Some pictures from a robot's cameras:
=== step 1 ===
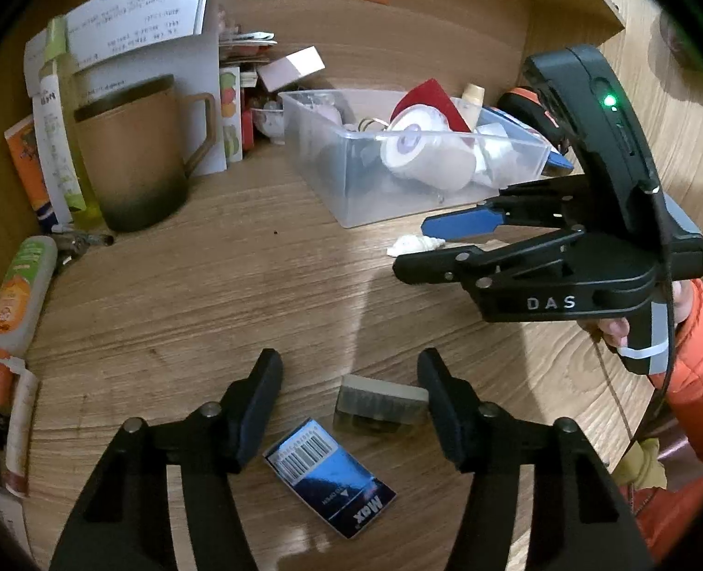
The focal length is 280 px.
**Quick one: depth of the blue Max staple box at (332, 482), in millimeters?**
Approx. 87mm.

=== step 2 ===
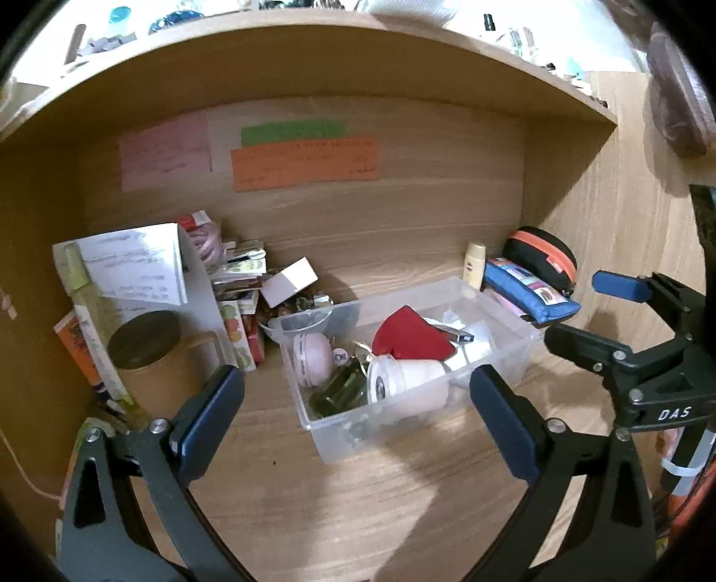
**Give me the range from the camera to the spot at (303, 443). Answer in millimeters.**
Approx. 244mm.

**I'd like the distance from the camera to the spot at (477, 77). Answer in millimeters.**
Approx. 221mm.

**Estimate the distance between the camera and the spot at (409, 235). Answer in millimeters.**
Approx. 439mm.

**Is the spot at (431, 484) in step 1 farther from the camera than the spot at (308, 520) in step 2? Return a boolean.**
False

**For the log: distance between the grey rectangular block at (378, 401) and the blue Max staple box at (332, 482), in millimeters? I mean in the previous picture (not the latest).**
Approx. 36mm.

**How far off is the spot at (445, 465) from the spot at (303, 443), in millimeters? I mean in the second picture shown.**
Approx. 139mm.

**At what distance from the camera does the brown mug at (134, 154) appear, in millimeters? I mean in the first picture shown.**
Approx. 143mm.

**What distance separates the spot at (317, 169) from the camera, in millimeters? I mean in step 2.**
Approx. 353mm.

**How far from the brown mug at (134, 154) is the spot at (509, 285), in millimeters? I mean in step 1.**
Approx. 237mm.

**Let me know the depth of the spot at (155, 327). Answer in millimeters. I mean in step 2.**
Approx. 222mm.

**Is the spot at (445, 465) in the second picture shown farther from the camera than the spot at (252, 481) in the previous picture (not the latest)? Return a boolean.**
True

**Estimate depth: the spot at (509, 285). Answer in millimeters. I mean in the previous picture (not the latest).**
Approx. 98mm.

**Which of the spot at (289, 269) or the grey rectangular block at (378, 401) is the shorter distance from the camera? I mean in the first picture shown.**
The grey rectangular block at (378, 401).

